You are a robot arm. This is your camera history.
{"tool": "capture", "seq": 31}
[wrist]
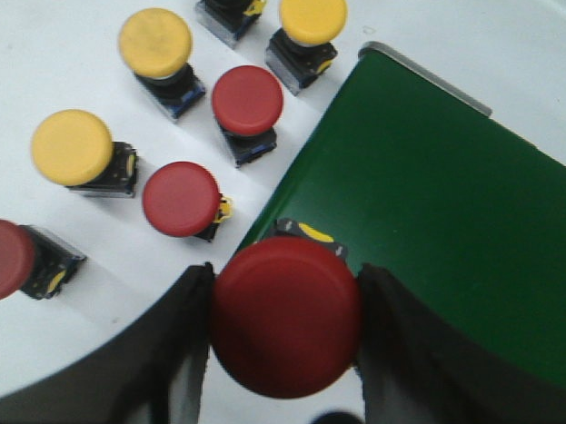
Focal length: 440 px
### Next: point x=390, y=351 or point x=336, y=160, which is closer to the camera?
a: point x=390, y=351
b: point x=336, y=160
a

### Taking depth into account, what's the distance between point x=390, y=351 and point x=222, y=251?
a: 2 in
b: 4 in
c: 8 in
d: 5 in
c

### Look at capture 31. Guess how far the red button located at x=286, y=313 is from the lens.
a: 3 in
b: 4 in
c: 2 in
b

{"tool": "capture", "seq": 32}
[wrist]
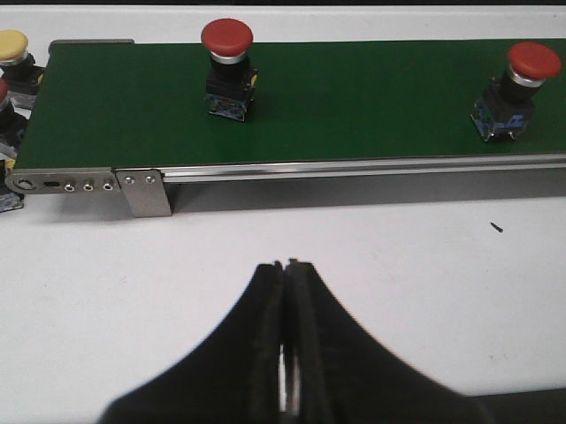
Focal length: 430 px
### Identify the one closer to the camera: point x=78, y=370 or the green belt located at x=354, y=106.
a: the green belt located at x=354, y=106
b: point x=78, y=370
b

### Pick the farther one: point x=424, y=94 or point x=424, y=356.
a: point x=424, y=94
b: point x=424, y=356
a

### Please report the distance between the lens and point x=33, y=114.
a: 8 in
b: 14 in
b

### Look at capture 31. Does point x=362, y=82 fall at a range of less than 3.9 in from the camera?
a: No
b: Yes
a

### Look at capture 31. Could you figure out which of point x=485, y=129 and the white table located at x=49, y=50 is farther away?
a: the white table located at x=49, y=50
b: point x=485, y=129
a

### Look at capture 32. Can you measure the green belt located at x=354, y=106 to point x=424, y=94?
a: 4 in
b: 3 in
b

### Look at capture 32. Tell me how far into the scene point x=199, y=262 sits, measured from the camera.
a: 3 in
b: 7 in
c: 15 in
c

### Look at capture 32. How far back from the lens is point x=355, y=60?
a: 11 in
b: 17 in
b

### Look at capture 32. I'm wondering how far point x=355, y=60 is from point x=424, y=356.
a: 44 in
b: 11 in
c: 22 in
b

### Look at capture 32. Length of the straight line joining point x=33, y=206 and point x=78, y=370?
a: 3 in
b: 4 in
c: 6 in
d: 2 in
c

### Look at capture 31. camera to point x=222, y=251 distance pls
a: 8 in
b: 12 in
b

